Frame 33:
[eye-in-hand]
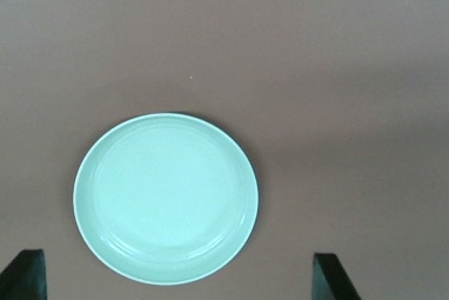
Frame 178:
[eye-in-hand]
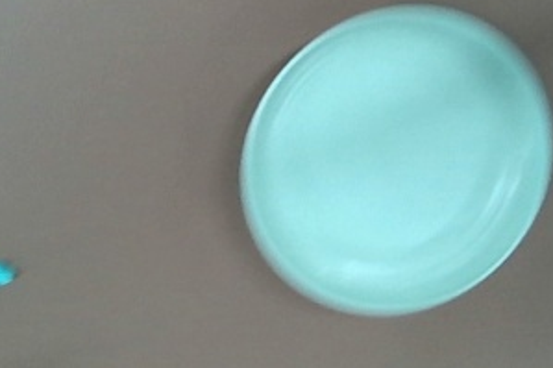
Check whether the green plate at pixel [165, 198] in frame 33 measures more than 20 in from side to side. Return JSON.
{"value": false}
